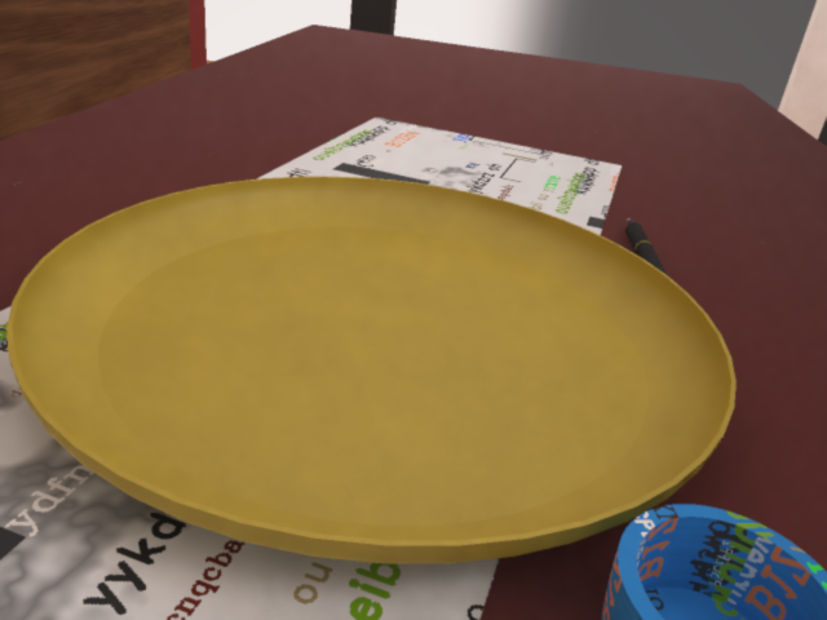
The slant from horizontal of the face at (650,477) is 27°.
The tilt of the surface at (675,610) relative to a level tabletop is 0°.
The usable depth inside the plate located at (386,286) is 2.1 cm.
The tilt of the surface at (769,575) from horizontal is 87°.
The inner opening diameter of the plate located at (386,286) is 27.5 cm.
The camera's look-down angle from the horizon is 29°.
